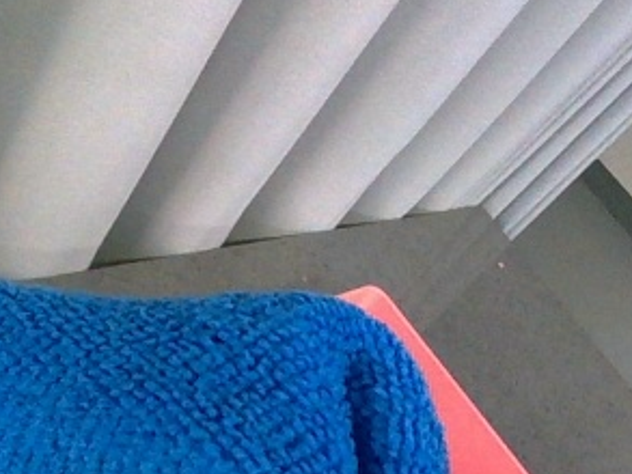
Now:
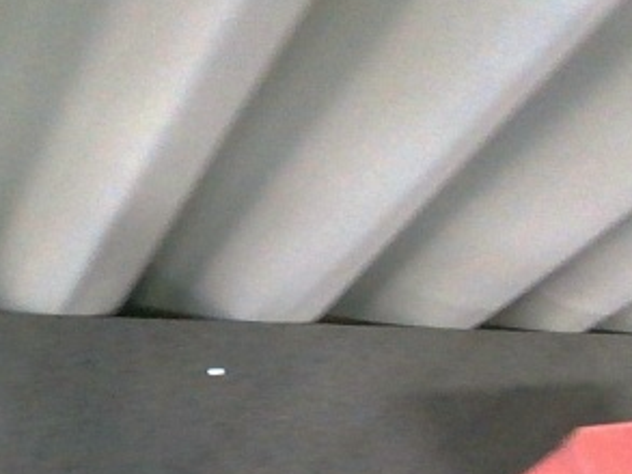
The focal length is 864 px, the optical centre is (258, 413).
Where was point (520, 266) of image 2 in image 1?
[92, 195]
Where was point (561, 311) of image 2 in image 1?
[178, 232]
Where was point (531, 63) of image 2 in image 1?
out of view
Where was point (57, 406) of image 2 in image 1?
out of view
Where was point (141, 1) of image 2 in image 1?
out of view
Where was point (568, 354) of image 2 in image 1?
[198, 274]
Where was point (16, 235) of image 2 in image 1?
out of view
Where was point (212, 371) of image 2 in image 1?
out of view
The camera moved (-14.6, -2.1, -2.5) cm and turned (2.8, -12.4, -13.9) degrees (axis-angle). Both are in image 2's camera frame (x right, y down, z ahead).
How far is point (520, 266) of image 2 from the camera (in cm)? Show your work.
Match in image 1: (92, 195)
Lens distortion: small
Without the rotation = (92, 195) rotated by (-2.8, 12.4, 13.9) degrees = (331, 231)
Shift in x = 331 - 520 = -189 px
Pixels from centre = 331 - 258 = 73 px
Depth = (focal length * move right - pixels from centre * move ahead) / shift = (864 * (-14.6) - 73 * (-2.5)) / (-189) = (-12614.4 - (-182.5)) / (-189) = -12431.9 / (-189) = 65.8 cm
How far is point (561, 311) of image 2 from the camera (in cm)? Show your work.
Match in image 1: (178, 232)
Lens distortion: small
Without the rotation = (178, 232) rotated by (-2.8, 12.4, 13.9) degrees = (405, 283)
Shift in x = 405 - 561 = -156 px
Pixels from centre = 405 - 258 = 147 px
Depth = (focal length * move right - pixels from centre * move ahead) / shift = (864 * (-14.6) - 147 * (-2.5)) / (-156) = (-12614.4 - (-367.5)) / (-156) = -12246.9 / (-156) = 78.5 cm
